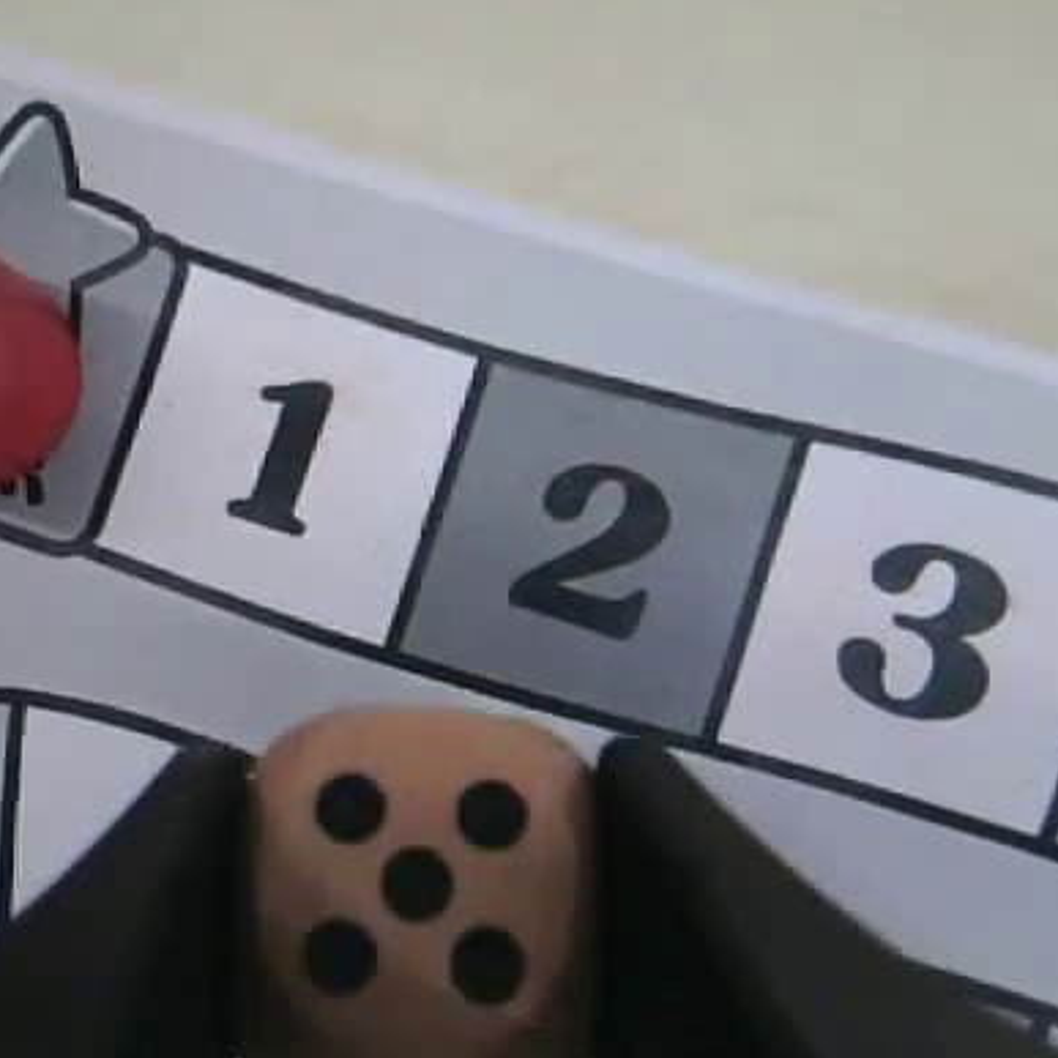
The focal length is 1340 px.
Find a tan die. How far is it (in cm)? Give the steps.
Position in the image: (419, 889)
Edge pixels: (246, 894), (590, 915)
Span in pixels = √((590 − 246)² + (915 − 894)²) = 345 px
Physical span ≈ 2.8 cm
Depth = focal length × physical span ÷ span in pixels = 1340 × 2.8 ÷ 345 = 10.9 cm
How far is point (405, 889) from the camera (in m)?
0.108
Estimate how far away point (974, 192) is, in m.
0.189
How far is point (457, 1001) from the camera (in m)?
0.107
